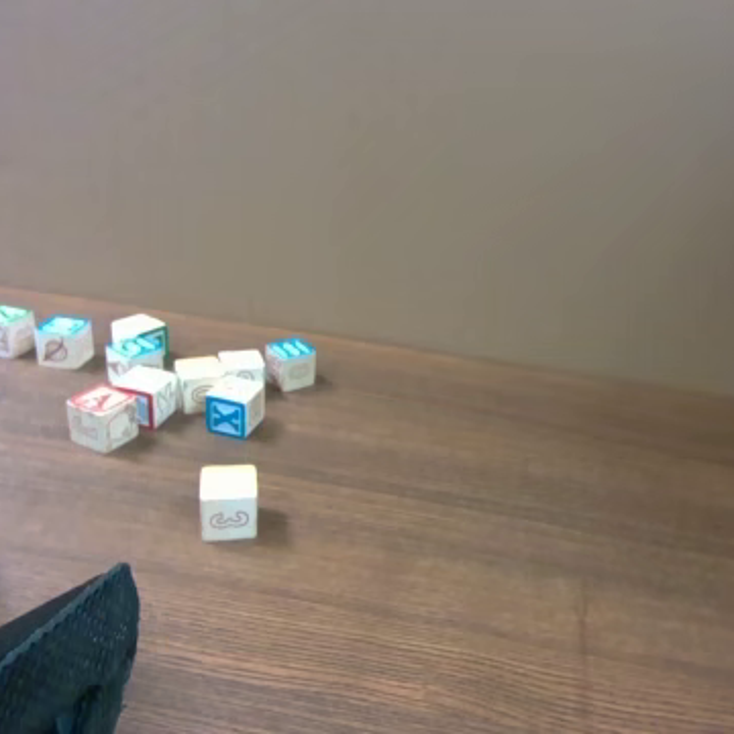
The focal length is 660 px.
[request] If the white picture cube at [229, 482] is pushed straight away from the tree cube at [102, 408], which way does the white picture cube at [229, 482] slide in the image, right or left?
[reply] right
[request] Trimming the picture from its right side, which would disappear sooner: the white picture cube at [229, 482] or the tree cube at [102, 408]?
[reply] the white picture cube
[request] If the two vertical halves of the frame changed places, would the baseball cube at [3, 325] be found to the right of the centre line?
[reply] yes
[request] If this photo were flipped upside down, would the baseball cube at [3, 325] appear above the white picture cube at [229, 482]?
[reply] no
